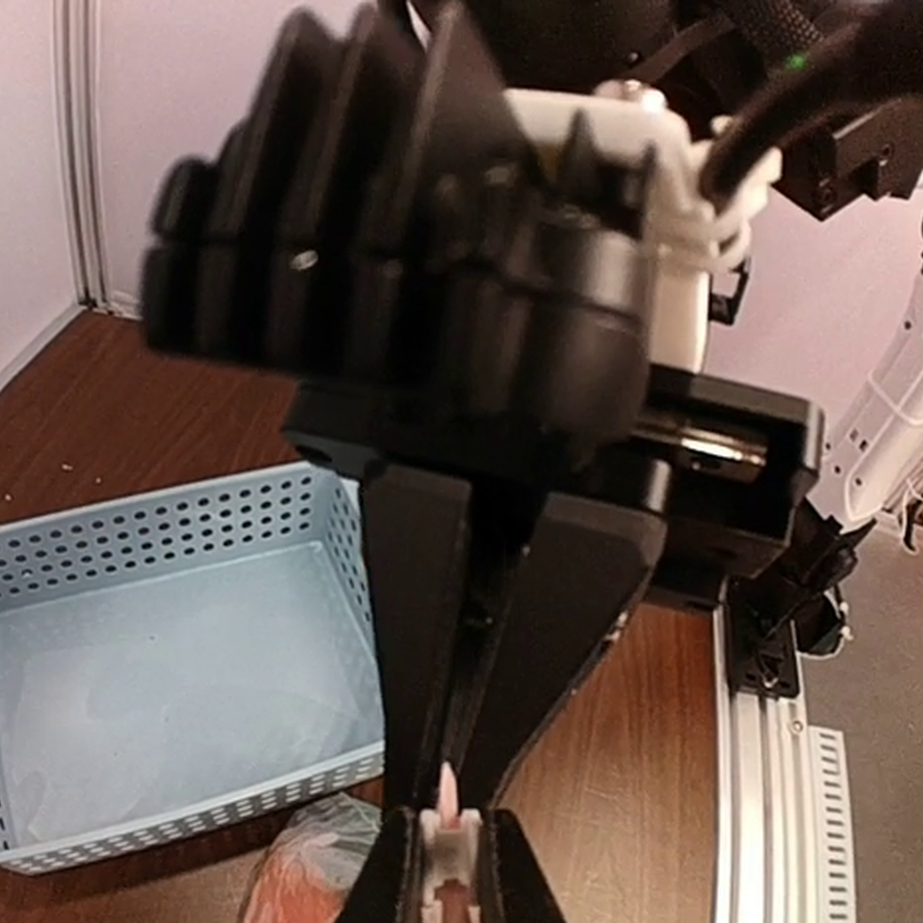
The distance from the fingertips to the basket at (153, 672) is 37.5 centimetres.
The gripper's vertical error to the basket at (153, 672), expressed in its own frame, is 18.9 centimetres down.
